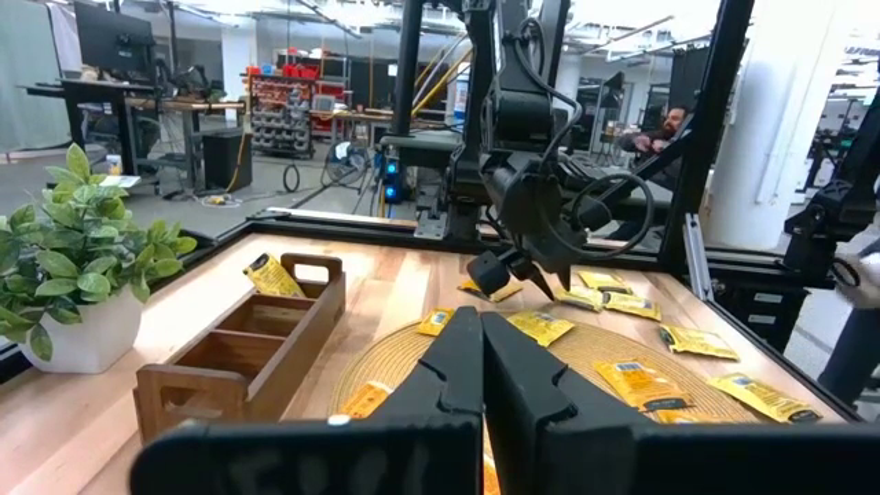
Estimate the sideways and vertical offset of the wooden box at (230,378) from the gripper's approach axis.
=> 154 millimetres left, 127 millimetres down
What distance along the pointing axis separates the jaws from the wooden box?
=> ~154 millimetres
